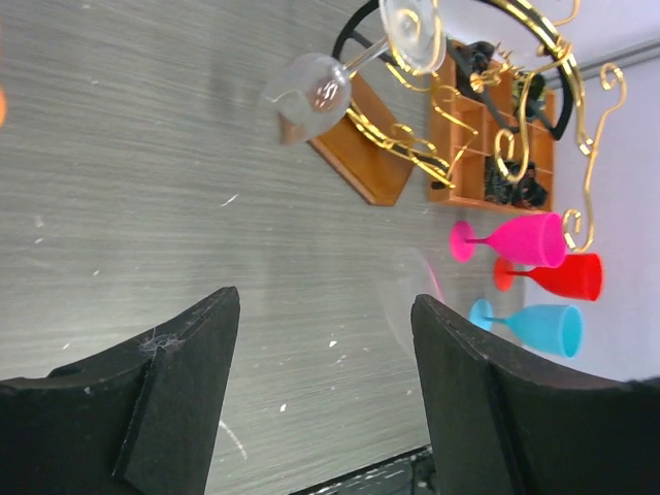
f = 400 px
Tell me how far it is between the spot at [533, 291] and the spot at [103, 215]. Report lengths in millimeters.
832 mm
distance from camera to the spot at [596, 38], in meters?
0.735 m
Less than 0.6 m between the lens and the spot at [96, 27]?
yes
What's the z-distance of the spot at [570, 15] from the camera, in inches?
26.5 in
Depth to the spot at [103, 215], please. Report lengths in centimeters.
39.7 cm
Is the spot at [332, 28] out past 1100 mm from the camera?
no
